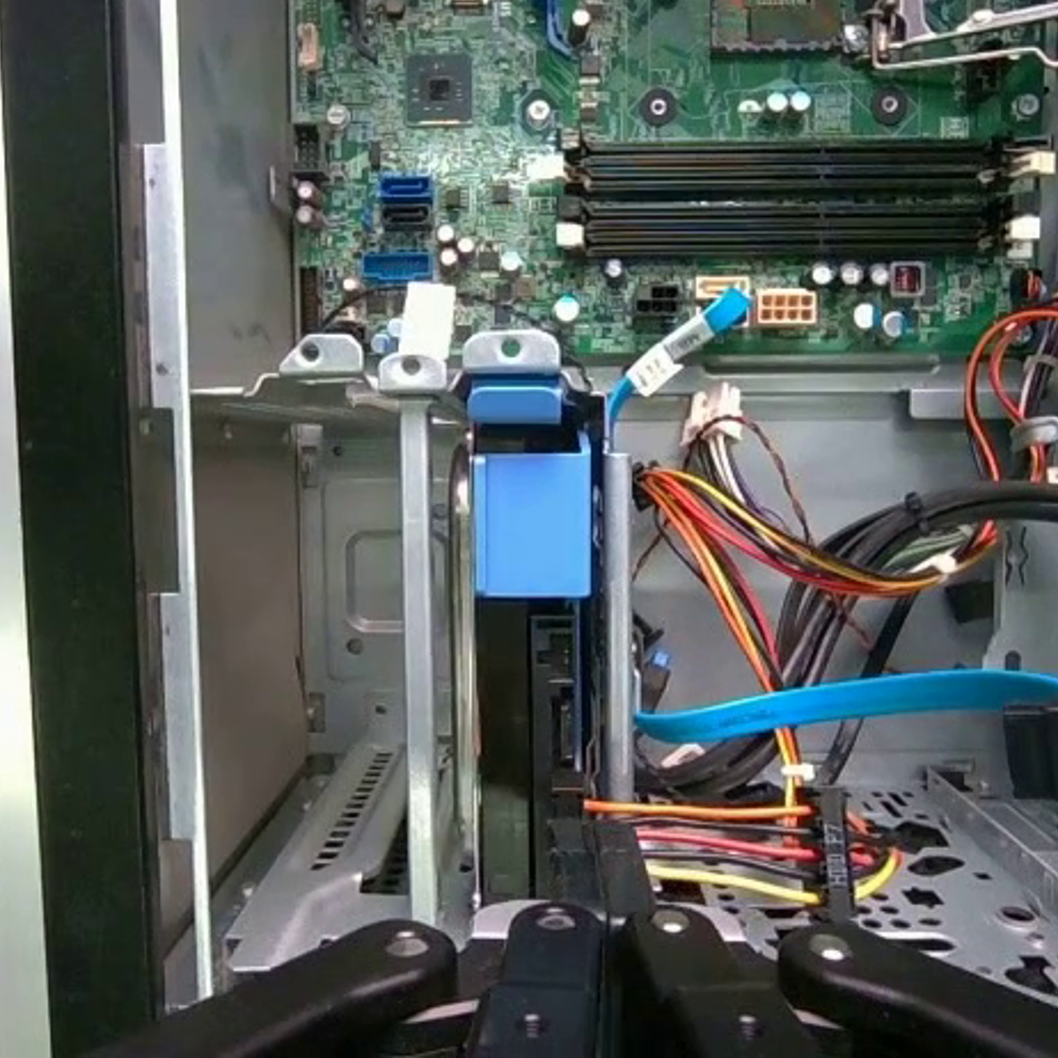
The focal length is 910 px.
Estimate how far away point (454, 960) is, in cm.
10.6
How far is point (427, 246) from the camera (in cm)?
30.0
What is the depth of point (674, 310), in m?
0.29
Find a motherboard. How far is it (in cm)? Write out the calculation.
Location: (601, 143)
Endpoints: (291, 160), (1031, 160)
Size in pixels = 1031 - 291 = 740 px
Real size ≈ 23.3 cm
Distance = focal length · real size / size in pixels = 910 · 23.3 / 740 = 28.7 cm
